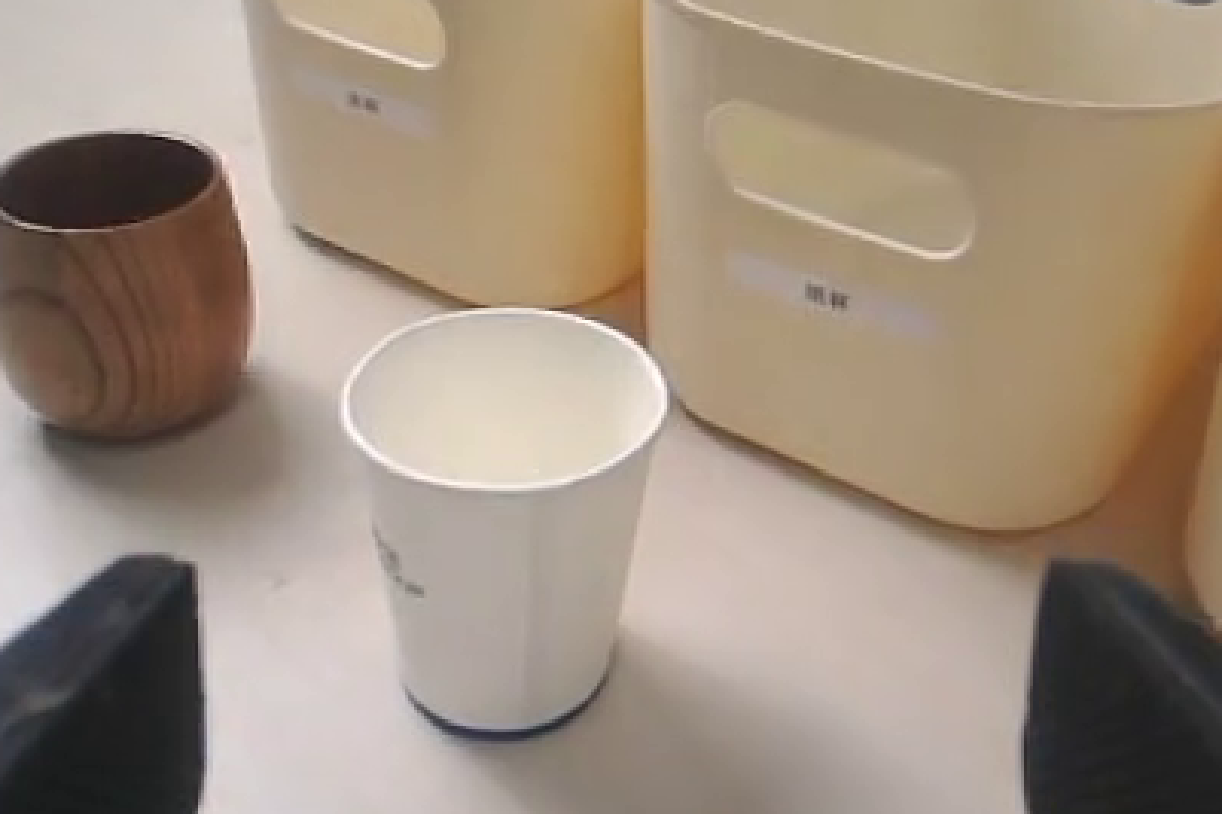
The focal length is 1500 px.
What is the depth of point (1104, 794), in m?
0.105
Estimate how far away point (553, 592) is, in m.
0.336
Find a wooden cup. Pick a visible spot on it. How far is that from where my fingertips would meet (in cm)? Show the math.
Where the fingertips would meet: at (625, 661), depth: about 12.0 cm
Wooden cup: at (120, 272), depth: about 41.7 cm
Forward = object depth - fingertip depth = 41.7 - 12.0 = 29.7 cm
Right of the fingertips: about -14.1 cm
Down from the fingertips: about -2.9 cm
Total distance = sqrt(forward^2 + right^2 + down^2) = sqrt(29.7^2 + (-14.1)^2 + (-2.9)^2) = 33.0 cm
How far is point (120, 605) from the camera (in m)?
0.105
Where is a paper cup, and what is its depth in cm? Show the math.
Pixel: (498, 425)
Edges: (433, 720), (526, 310)
Apparent span = sqrt((526 - 433)^2 + (720 - 310)^2) = 420 px
Actual span: about 10.1 cm
Distance from the camera = focal length * actual span / apparent span = 1500 * 10.1 / 420 = 36.1 cm
